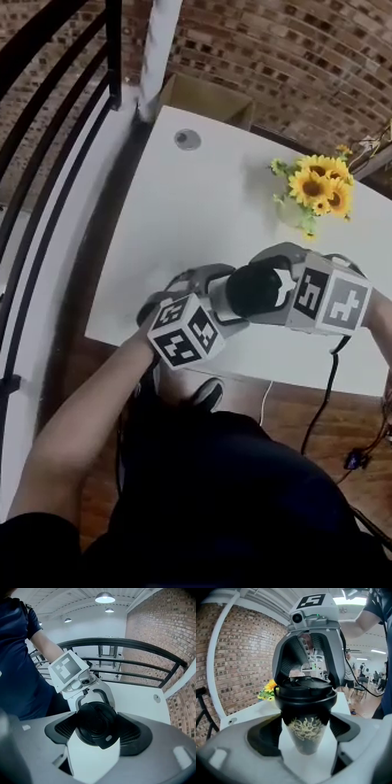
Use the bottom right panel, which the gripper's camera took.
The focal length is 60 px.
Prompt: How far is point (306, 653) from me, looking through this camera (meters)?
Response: 0.134 m

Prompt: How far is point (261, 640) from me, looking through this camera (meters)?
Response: 0.872 m

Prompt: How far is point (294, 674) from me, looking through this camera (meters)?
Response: 1.732 m

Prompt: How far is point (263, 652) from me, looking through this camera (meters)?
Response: 0.961 m

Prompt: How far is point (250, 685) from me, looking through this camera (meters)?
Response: 0.880 m

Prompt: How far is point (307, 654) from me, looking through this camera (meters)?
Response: 0.137 m

